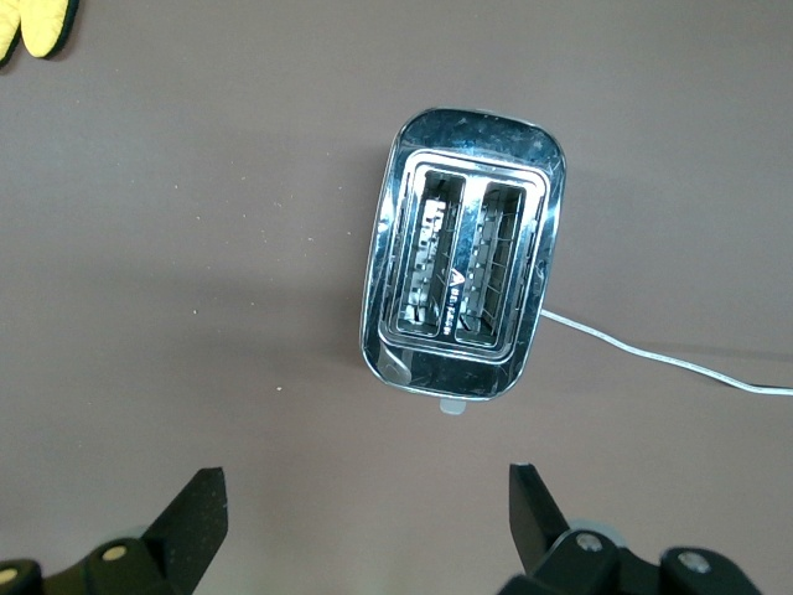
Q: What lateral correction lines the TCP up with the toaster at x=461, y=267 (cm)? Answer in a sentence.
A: The left-right offset of the toaster at x=461, y=267 with respect to the end effector is 6.6 cm right.
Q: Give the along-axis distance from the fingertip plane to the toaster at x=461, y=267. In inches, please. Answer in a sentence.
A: The along-axis distance from the fingertips to the toaster at x=461, y=267 works out to 10.1 in.
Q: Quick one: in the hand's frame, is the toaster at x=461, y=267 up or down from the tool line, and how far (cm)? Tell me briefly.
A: Move 5.8 cm up.
